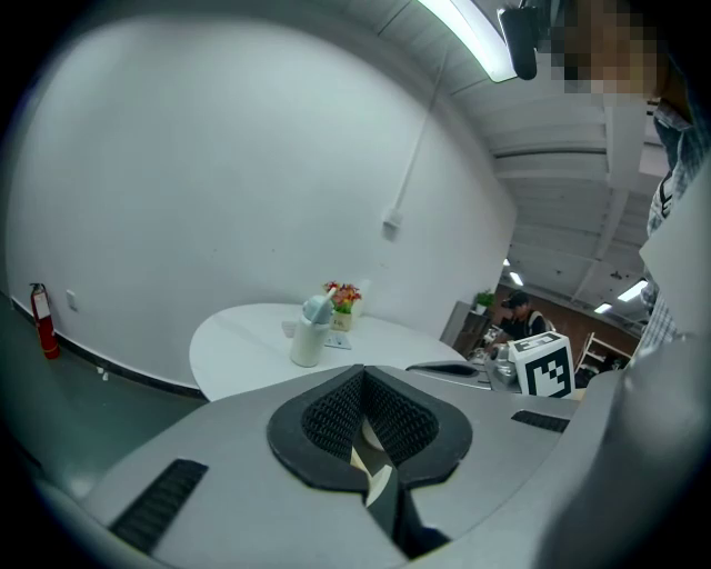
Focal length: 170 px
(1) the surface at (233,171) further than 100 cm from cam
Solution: no
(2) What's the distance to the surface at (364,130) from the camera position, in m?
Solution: 0.669 m or so.
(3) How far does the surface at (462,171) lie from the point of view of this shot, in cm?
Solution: I'd estimate 104.0 cm.
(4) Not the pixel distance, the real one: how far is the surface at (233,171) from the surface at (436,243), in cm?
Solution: 120.2 cm
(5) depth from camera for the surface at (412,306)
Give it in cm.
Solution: It's roughly 115.7 cm from the lens.
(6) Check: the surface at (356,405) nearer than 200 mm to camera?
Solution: yes
